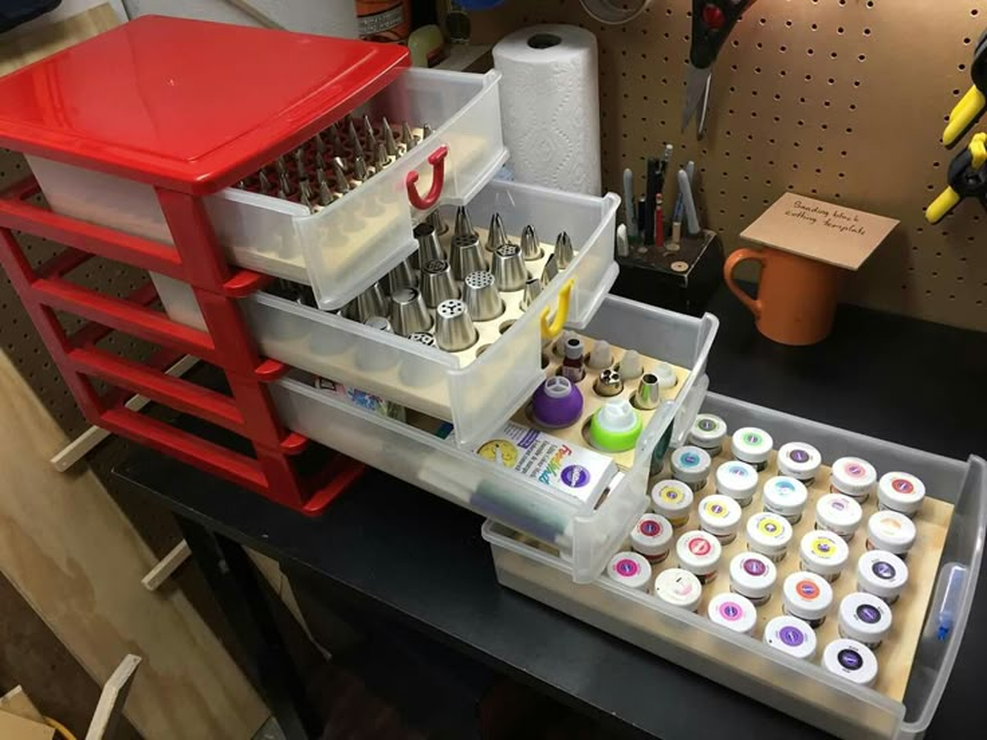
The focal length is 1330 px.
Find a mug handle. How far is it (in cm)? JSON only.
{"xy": [732, 283], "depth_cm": 146.3}
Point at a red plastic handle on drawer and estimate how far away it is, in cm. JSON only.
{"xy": [435, 181], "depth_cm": 121.2}
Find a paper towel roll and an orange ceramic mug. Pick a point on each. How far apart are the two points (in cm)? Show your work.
Paper towel roll: pixel (551, 106), depth: about 146.2 cm
Orange ceramic mug: pixel (789, 295), depth: about 144.6 cm
Difference across the image: about 33.2 cm
Depth difference = 146.2 - 144.6 = 1.6 cm
Total distance = sqrt(difference across the image^2 + depth difference^2) = sqrt(33.2^2 + 1.6^2) = 33.2 cm
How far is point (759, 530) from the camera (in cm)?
123.0
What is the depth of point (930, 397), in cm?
140.5
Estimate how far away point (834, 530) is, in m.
1.24
